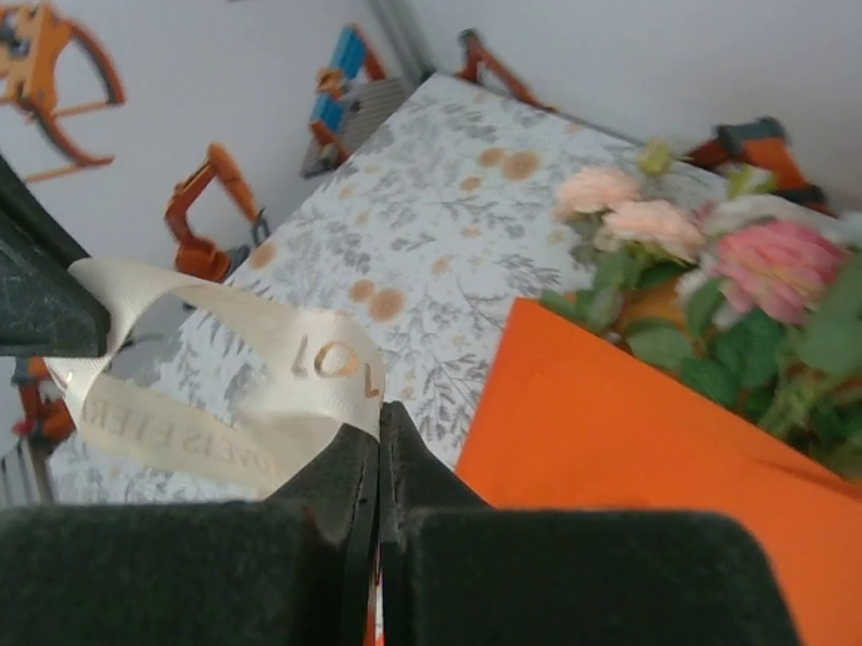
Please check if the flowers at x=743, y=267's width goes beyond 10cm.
no

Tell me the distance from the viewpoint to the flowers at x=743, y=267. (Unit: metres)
0.37

